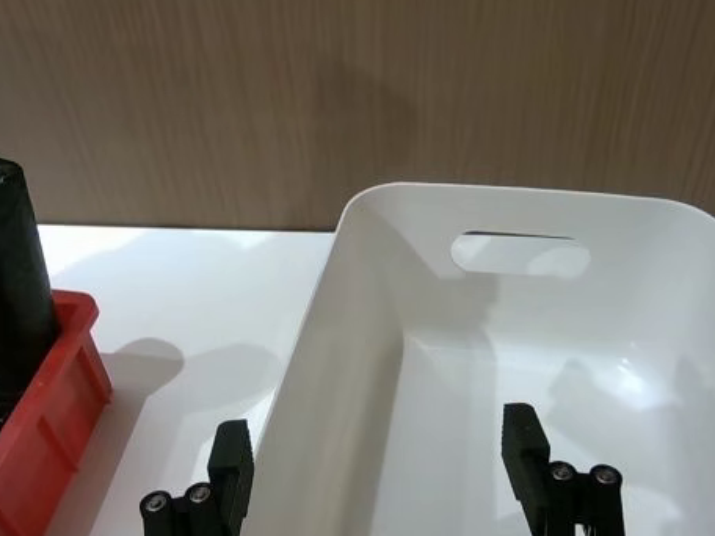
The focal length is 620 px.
Query: Is it the white box at pixel <381, 268> or the surface at <698, 248> that's farther from the camera?
Result: white box at pixel <381, 268>
Query: How far is the surface at <405, 527> to the white box at pixel <381, 268> (centimetres)? No need to be exact. Digits only.
Result: 14
Query: does the surface at <298, 27> sit further than 70 cm away from the lens
True or false?
Result: false
Query: What's the depth to the surface at <577, 101> (centimetres)? No need to be exact. Digits only.
Result: 41
